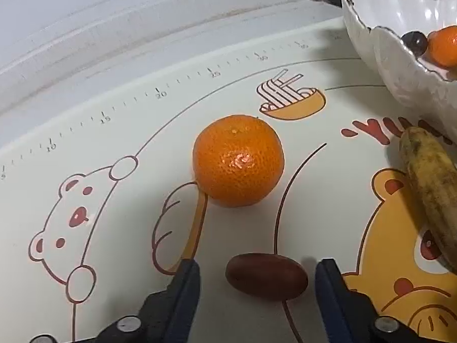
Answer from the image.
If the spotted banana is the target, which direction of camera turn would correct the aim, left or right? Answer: right
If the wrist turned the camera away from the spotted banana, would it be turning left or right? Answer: left
